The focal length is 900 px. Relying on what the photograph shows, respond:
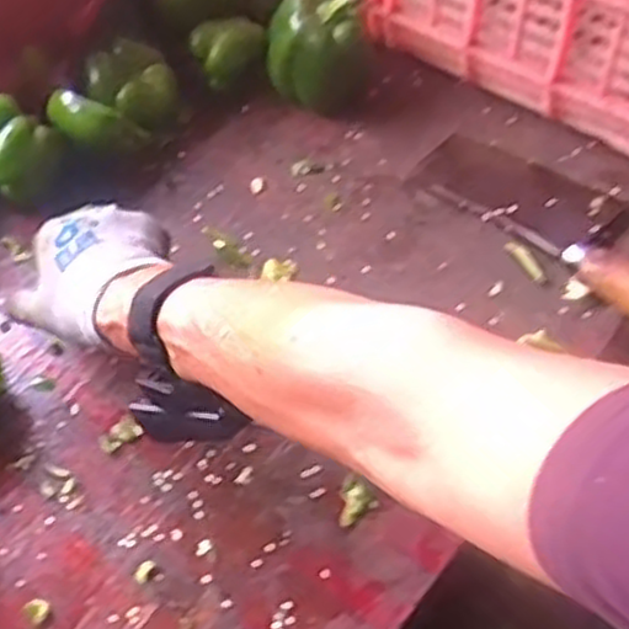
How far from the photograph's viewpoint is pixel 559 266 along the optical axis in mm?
694

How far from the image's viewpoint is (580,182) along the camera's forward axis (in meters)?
0.75

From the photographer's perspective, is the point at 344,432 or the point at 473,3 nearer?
the point at 344,432

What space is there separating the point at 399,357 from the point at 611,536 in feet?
0.36

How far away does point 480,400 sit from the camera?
34.3 centimetres

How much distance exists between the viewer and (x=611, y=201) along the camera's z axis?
729mm

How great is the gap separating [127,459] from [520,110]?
1.449 feet

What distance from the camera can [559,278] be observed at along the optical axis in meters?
0.69

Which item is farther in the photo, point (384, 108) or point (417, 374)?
point (384, 108)

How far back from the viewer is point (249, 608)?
1.730ft

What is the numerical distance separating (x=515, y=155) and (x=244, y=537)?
1.278 feet

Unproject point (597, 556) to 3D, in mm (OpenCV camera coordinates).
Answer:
(88, 76, 285)

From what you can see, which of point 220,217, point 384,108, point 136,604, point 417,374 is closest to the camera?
point 417,374

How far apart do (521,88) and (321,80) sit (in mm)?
161

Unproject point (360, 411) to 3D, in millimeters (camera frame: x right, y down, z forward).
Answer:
(18, 40, 366)

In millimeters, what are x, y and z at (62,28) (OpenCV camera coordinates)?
(-211, -237, 761)

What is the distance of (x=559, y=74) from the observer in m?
0.75

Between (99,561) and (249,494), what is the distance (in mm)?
106

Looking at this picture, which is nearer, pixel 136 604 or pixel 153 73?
pixel 136 604

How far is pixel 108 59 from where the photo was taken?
77.2cm

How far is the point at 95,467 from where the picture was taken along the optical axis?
591 millimetres

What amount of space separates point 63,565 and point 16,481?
73 millimetres

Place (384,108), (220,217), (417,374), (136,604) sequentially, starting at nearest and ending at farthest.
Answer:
(417,374) < (136,604) < (220,217) < (384,108)
